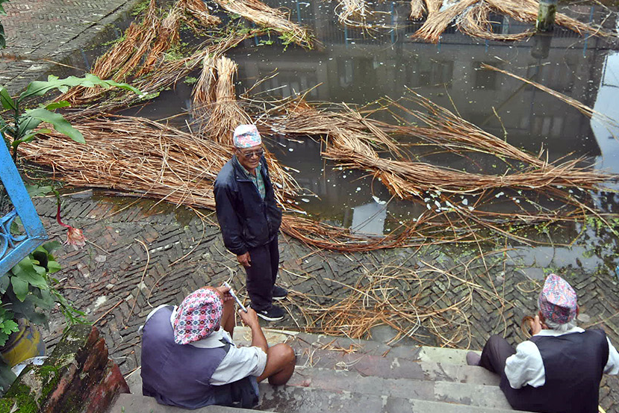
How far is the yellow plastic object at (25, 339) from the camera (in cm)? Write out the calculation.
Endpoints: (0, 349), (41, 333)
Physical size ≈ 21.2 cm
Size in pixels = √((41 − 0)² + (349 − 333)²) = 44 px
Focal length ≈ 540 px
Distance from the camera = focal length × physical size ÷ size in pixels = 540 × 21.2 ÷ 44 = 260.2 cm
